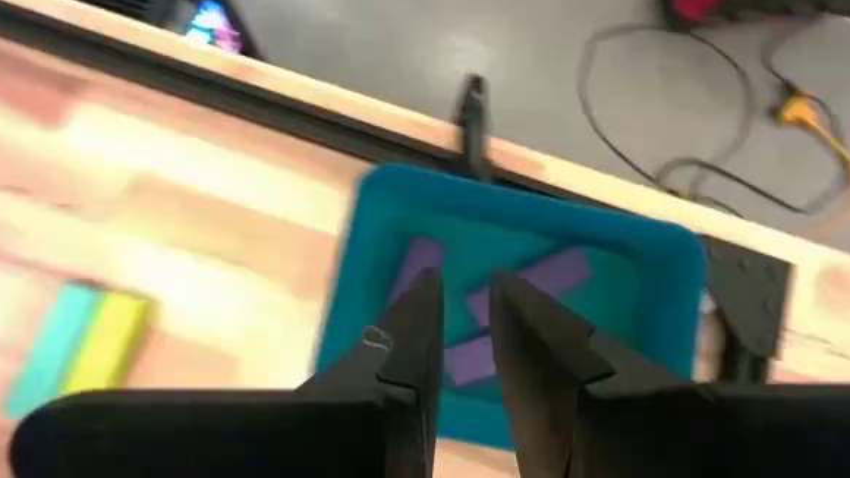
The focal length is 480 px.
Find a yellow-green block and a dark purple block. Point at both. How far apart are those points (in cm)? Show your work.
Yellow-green block: at (115, 332), depth ≈ 27.3 cm
Dark purple block: at (469, 358), depth ≈ 27.7 cm
Gap in the image plane ≈ 20.5 cm
Depth gap = 27.7 - 27.3 = 0.4 cm
Distance = √(gap in the image plane² + depth gap²) = √(20.5² + 0.4²) = 20.5 cm
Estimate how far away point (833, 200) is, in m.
1.22
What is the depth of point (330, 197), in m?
0.31
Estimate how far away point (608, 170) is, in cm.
120.4
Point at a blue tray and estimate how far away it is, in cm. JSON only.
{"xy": [499, 226], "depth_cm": 30.6}
